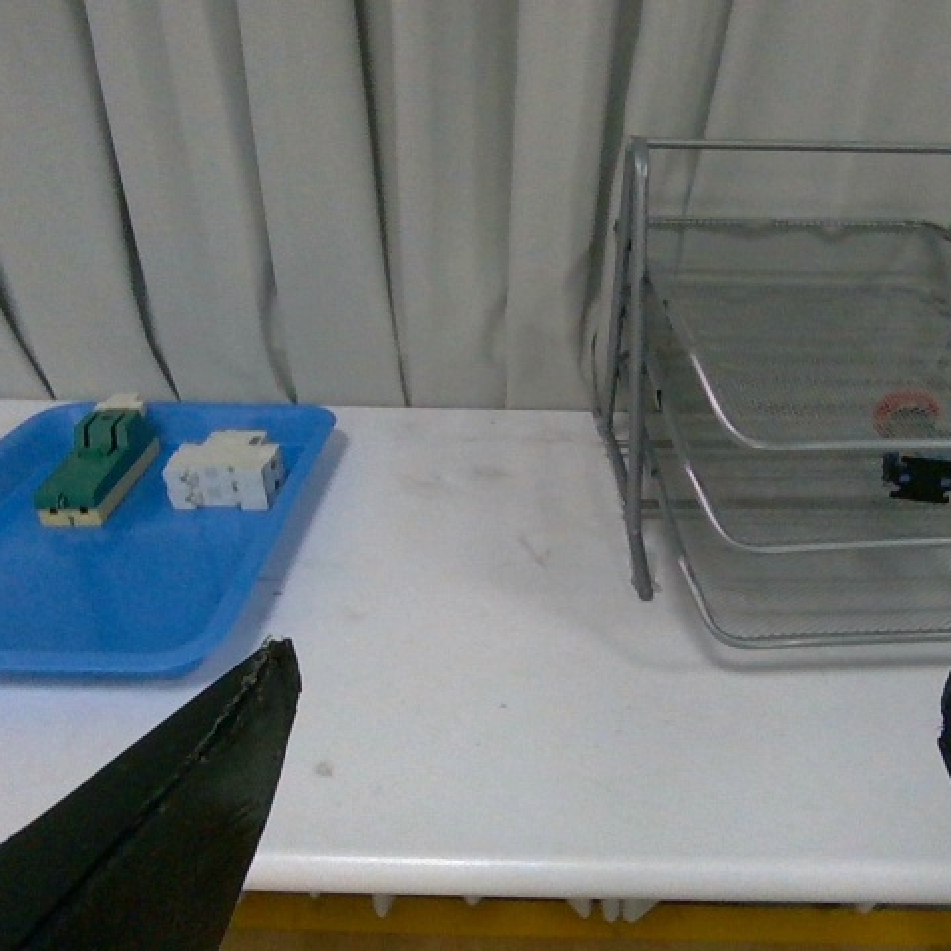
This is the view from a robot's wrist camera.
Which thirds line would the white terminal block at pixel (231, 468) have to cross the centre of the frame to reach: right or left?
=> Right.
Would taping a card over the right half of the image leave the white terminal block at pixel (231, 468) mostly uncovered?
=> Yes.
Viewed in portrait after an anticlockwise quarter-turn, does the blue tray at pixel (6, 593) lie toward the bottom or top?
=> Bottom.
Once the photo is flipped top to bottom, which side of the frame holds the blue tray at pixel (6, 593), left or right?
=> Left.
